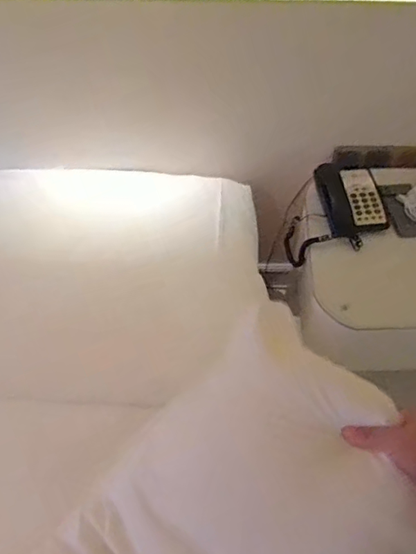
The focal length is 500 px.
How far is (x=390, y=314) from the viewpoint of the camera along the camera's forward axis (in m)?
1.51

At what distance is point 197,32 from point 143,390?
1291 millimetres

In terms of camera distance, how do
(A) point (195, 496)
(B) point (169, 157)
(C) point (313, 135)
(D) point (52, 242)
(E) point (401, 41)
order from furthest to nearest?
(B) point (169, 157) > (C) point (313, 135) > (E) point (401, 41) > (D) point (52, 242) > (A) point (195, 496)

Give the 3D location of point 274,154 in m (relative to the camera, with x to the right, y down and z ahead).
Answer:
(0.249, -0.458, 1.894)

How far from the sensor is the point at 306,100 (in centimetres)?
172.6

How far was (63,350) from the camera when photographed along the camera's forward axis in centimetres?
114.7

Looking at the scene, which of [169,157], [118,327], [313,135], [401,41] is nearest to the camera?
[118,327]

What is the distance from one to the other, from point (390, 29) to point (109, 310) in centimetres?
109.3

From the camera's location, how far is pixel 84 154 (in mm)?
2008

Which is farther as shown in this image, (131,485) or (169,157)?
(169,157)

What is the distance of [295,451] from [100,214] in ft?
3.08

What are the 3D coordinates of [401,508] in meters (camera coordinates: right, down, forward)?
(0.195, 0.234, 0.495)

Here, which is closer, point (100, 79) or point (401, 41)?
point (401, 41)

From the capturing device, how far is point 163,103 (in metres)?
1.91

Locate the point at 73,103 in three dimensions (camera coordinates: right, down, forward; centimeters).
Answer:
(-50.8, -65.2, 191.6)

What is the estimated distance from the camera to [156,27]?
5.774ft

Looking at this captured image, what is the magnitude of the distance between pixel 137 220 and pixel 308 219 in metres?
0.44

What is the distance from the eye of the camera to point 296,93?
1.73m

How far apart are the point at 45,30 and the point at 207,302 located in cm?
124.8

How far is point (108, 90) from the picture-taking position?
1.90 meters

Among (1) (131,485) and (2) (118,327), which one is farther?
(2) (118,327)

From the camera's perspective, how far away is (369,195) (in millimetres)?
1287

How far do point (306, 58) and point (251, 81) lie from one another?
0.709 ft
